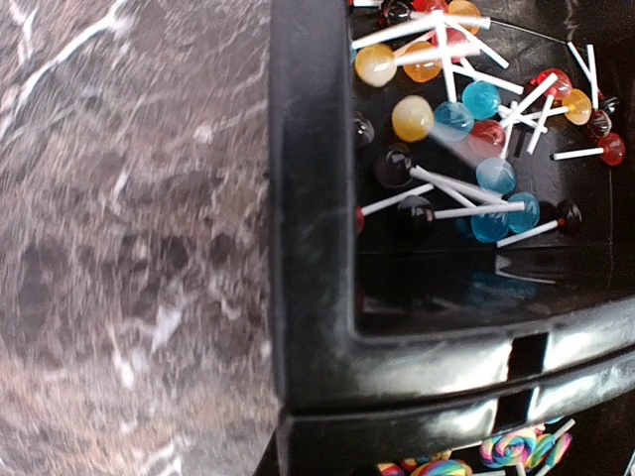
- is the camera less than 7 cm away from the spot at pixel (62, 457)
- no
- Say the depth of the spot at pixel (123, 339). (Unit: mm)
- about 117 mm
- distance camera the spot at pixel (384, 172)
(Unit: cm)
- about 10.5 cm
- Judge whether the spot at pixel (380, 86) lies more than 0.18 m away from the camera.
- no
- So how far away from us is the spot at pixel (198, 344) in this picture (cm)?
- about 11.8 cm
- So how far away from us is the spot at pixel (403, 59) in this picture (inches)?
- about 4.1 in
